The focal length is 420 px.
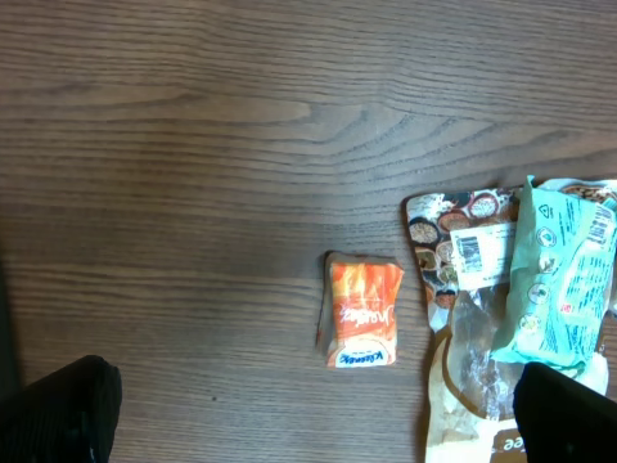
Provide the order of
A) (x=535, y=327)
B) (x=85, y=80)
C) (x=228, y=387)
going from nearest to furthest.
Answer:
(x=535, y=327), (x=85, y=80), (x=228, y=387)

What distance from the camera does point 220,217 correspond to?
0.961 feet

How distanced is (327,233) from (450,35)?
16.0 centimetres

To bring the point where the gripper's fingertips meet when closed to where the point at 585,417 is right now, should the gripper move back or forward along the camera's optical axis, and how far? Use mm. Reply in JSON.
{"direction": "back", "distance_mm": 23}

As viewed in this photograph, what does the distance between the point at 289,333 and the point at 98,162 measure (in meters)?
0.18

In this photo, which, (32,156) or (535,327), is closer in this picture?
(535,327)

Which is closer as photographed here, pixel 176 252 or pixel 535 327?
pixel 535 327

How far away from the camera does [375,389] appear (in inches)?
12.44

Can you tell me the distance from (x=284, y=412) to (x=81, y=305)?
16.7 cm

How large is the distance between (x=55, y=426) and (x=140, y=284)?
232 mm

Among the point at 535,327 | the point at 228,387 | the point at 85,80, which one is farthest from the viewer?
the point at 228,387

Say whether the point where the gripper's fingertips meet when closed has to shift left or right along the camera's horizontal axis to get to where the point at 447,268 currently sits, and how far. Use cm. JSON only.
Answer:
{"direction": "right", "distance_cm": 9.3}

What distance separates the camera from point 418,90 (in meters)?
0.29

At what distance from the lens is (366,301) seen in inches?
10.78

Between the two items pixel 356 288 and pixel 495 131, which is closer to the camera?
pixel 356 288

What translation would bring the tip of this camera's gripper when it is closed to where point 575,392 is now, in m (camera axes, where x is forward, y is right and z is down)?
(-0.019, 0.049, -0.004)

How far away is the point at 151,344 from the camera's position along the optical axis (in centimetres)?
30.3

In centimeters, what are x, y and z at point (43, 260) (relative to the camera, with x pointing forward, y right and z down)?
(29.1, -18.5, 2.0)

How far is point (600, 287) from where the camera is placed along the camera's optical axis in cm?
26.8

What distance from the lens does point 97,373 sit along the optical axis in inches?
3.55

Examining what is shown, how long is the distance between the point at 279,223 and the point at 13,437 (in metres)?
0.23

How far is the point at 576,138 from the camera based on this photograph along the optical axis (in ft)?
0.97

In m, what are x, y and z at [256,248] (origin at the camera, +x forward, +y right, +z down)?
(0.297, -0.037, 0.012)

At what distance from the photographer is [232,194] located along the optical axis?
0.955 feet

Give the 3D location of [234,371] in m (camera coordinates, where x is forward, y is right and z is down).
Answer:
(0.309, -0.055, 0.103)

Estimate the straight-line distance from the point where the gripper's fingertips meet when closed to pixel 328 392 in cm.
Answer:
23.7

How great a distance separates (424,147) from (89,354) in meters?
0.28
